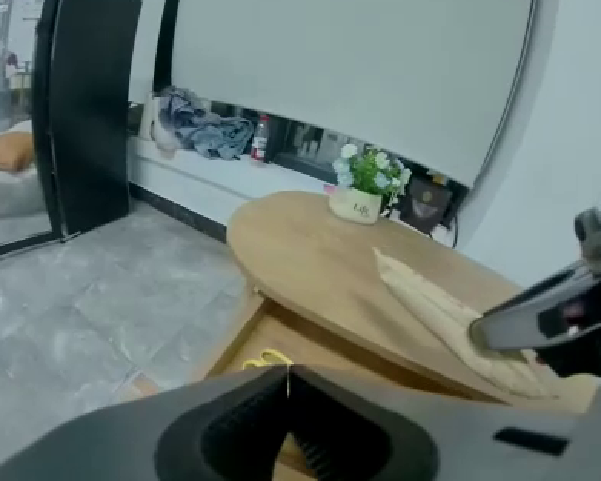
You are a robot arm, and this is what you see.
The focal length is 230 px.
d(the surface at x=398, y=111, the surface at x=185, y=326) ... 106.8 centimetres
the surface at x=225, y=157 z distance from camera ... 99.7 centimetres
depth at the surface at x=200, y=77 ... 108.5 centimetres
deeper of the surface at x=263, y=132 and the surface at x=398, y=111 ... the surface at x=263, y=132
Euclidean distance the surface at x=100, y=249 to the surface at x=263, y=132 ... 88.8 centimetres
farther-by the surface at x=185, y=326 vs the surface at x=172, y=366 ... 12.4 centimetres
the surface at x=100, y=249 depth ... 80.7 centimetres
